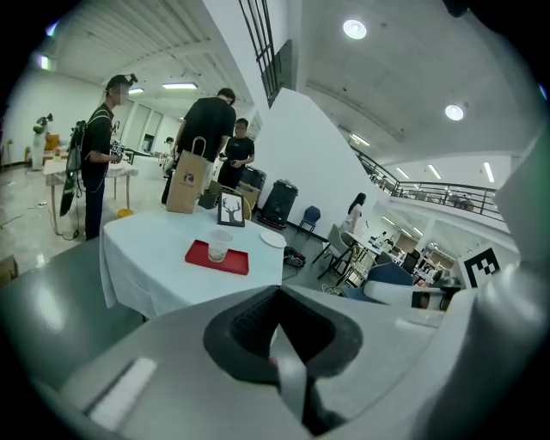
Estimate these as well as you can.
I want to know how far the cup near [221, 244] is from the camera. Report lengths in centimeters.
34.8 centimeters
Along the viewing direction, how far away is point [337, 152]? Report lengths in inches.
118.2 inches
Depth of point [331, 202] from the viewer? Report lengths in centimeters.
331.9 centimeters
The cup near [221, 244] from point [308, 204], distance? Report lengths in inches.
126.4 inches
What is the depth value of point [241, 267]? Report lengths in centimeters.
40.0 centimeters
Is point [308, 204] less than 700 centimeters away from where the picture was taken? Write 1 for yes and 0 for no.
1
